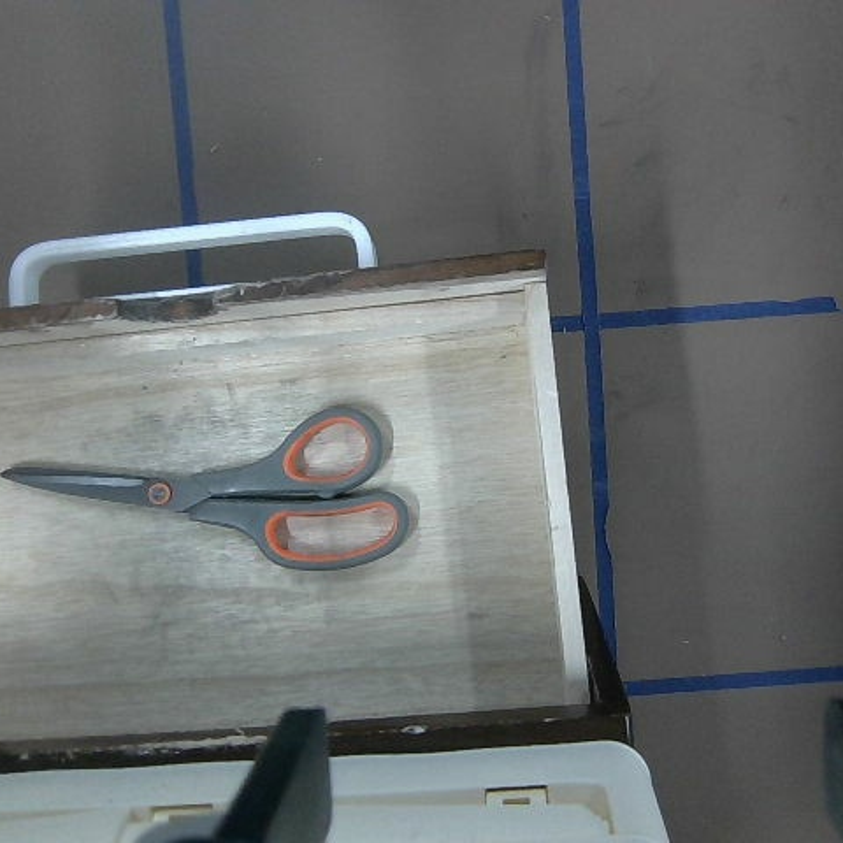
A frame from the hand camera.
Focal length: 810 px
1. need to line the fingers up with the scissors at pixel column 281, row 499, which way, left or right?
left
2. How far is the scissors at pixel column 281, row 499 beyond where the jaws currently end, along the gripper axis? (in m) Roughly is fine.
0.25
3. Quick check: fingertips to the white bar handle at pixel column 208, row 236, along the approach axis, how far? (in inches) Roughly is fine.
9
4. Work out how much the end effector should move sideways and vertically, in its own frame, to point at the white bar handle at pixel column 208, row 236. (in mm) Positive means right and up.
(-154, 124)
